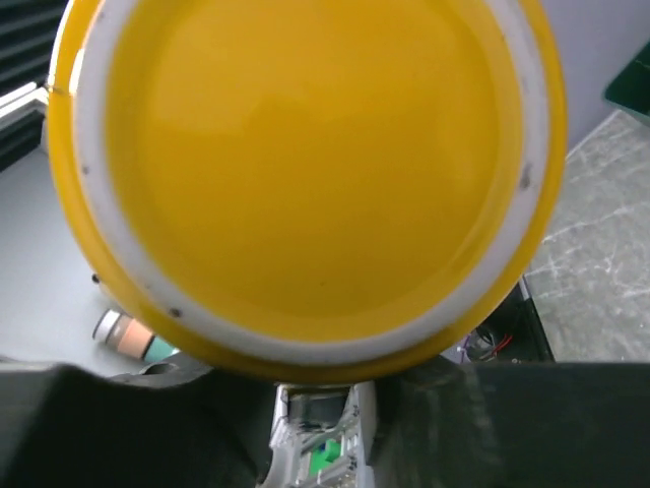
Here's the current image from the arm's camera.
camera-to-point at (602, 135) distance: 65.9 cm.
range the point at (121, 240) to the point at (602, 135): 78.8 cm.
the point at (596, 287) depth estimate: 54.2 cm.
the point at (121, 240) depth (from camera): 6.2 cm.
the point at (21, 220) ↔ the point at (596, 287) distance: 285.4 cm.
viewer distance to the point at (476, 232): 6.9 cm.
